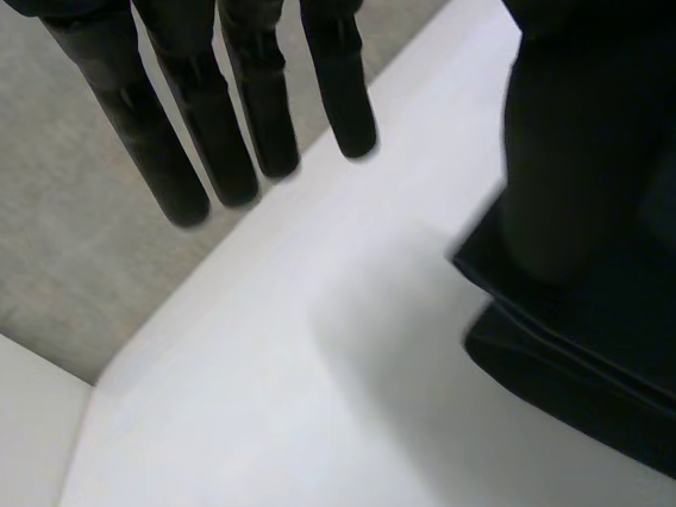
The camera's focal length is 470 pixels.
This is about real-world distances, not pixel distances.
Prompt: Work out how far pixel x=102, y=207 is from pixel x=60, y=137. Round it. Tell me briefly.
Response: Looks like 0.09 m.

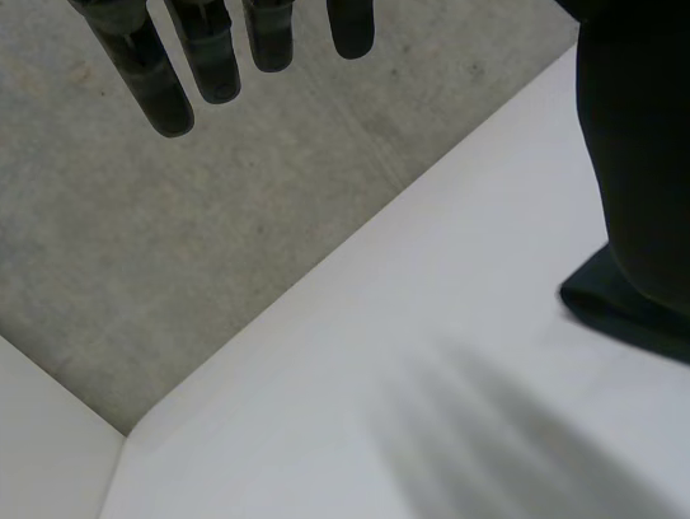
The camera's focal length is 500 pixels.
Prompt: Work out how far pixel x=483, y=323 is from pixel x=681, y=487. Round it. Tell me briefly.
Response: Looks like 0.19 m.

